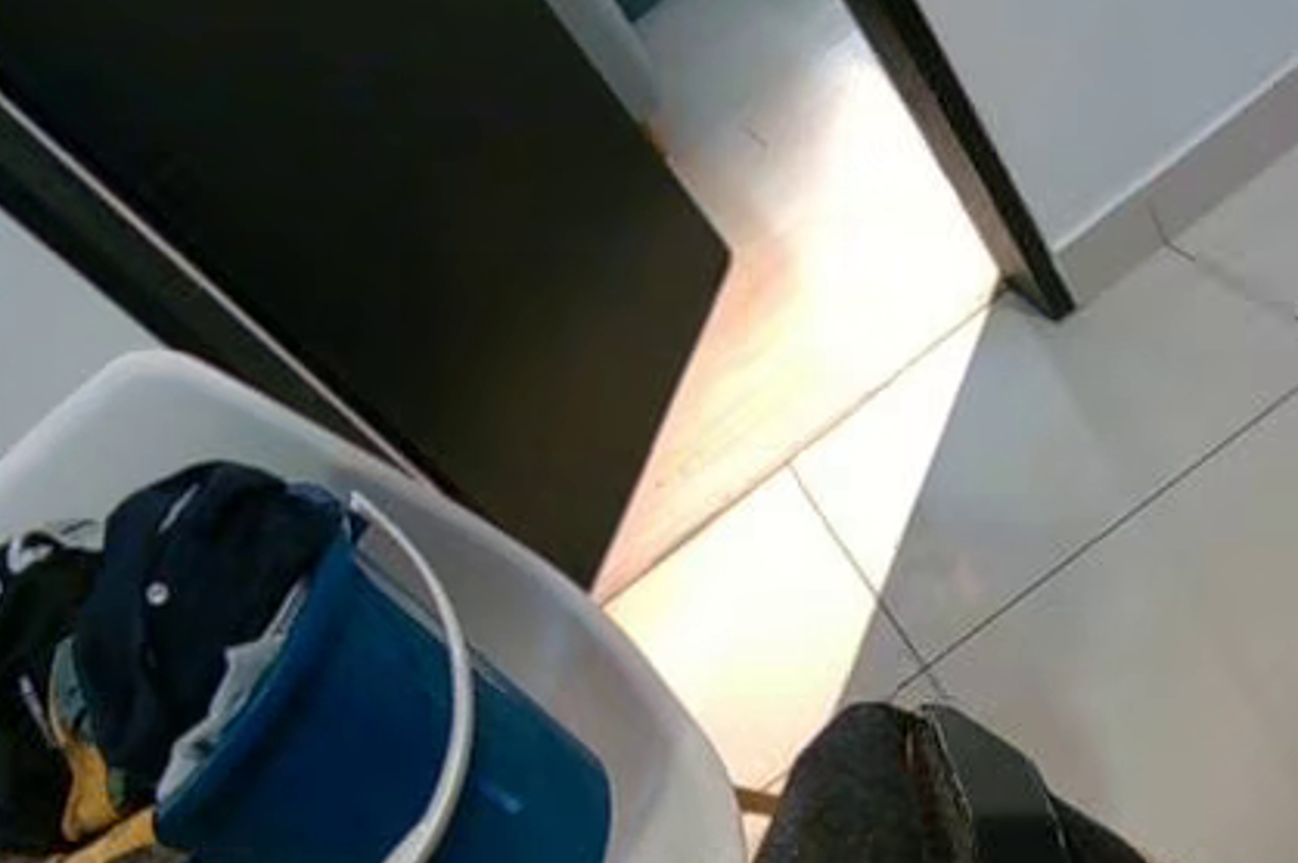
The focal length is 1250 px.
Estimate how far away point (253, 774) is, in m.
0.667
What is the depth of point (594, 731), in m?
0.866
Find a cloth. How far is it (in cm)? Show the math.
Pixel: (209, 544)
Opposite edges: (91, 712), (261, 472)
Span in pixels = sqrt((261 - 91)^2 + (712 - 472)^2) = 294 px
Physical span ≈ 16.9 cm
Distance = focal length * physical span / span in pixels = 1250 * 16.9 / 294 = 71.9 cm
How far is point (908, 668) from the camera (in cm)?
121.8
